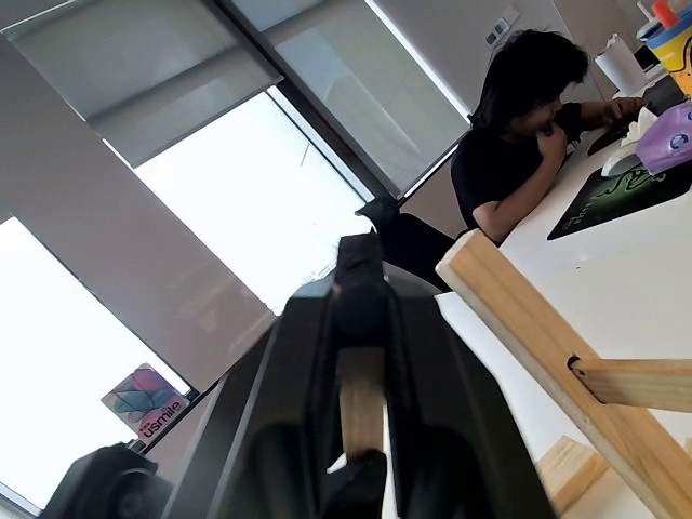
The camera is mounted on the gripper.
Distance, the point at (88, 199) to the point at (373, 353) in m?
Answer: roughly 1.69 m
distance camera the point at (208, 94)
Answer in m.
Answer: roughly 1.73 m
What depth would a depth sensor at the camera report for the point at (639, 231) in m?
Answer: roughly 0.48 m
For this image, determine the depth of the point at (373, 353). Answer in m.
Answer: roughly 0.08 m
Looking at this photo, what's the depth of the point at (67, 196) in m?
Answer: roughly 1.31 m
